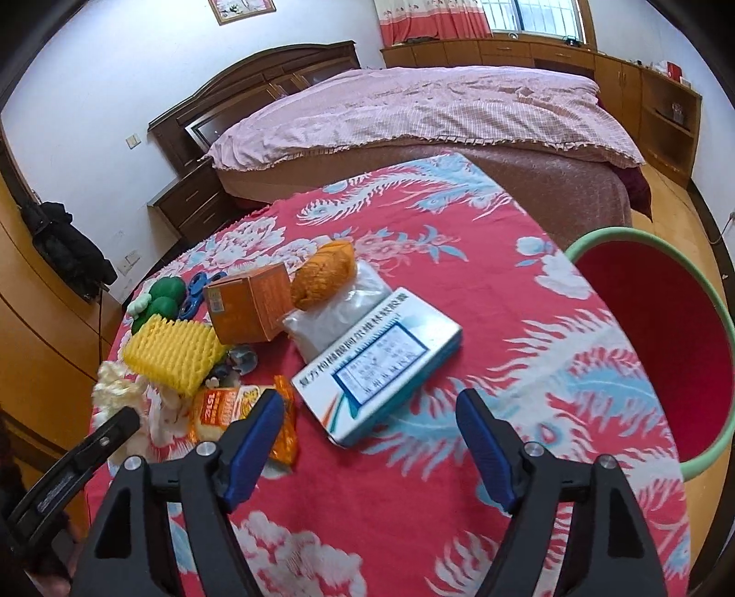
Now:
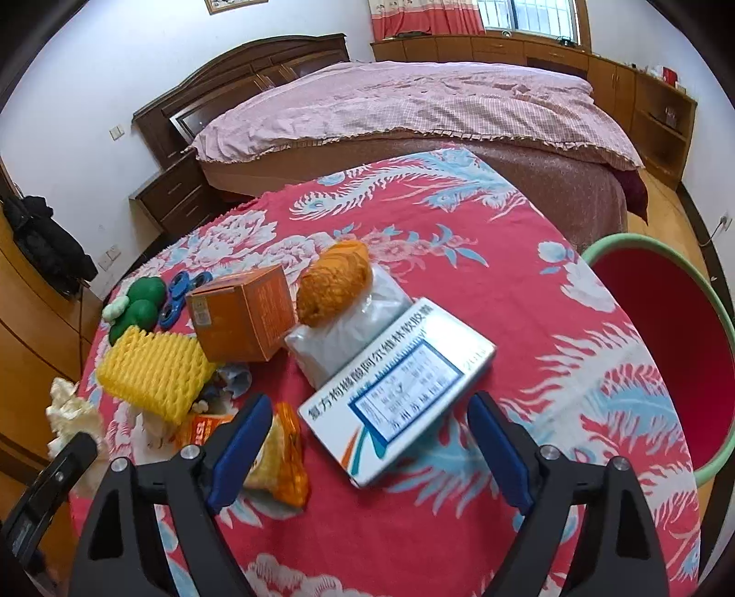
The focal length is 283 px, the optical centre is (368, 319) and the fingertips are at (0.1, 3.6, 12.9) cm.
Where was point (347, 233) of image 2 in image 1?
[345, 235]
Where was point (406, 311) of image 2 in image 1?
[385, 298]
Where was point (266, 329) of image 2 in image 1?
[269, 315]
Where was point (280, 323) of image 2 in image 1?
[281, 310]
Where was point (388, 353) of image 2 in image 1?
[367, 333]
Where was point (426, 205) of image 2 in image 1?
[416, 208]
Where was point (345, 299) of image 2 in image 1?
[329, 287]
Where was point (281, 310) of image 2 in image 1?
[282, 299]
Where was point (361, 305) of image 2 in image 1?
[346, 294]
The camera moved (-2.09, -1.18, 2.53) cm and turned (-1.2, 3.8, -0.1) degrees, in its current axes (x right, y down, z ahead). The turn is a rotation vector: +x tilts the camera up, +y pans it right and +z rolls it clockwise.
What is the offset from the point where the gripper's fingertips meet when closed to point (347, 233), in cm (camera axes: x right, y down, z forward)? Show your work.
Match in image 1: (345, 235)
Lens distortion: small
Without the rotation = (345, 235) rotated by (1.2, -3.8, 0.1) degrees = (326, 228)
Parallax in x = 326 - 347 = -21 px
Pixels from centre = 326 - 368 = -42 px
Depth = (focal length * move right - pixels from centre * move ahead) / parallax = (283 * (-2.09) - (-42) * 2.53) / (-21) = (-591.47 - (-106.26)) / (-21) = -485.21 / (-21) = 23.1 cm
Right of the camera ≈ -1.8 cm
Down from the camera ≈ -7.3 cm
Offset = (right, down, depth) - fingertips = (-1.8, -7.3, 23.1) - (0.1, 3.6, 12.9) = (-1.9, -10.9, 10.2) cm
Between the fingers? no
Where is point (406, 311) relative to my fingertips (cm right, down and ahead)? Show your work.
Match in image 1: (385, 298)
Lens distortion: small
Without the rotation = (385, 298) rotated by (1.2, -3.8, 0.1) degrees = (366, 292)
Parallax in x = 366 - 406 = -40 px
Pixels from centre = 366 - 368 = -2 px
Depth = (focal length * move right - pixels from centre * move ahead) / parallax = (283 * (-2.09) - (-2) * 2.53) / (-40) = (-591.47 - (-5.06)) / (-40) = -586.41 / (-40) = 14.7 cm
Right of the camera = (x - centre x) * depth / focal length = (406 - 368) * 14.7 / 283 = 2.0 cm
Down from the camera = (y - centre y) * depth / focal length = (311 - 319) * 14.7 / 283 = -0.4 cm
Offset = (right, down, depth) - fingertips = (2.0, -0.4, 14.7) - (0.1, 3.6, 12.9) = (1.9, -4.0, 1.8) cm
Between the fingers? no
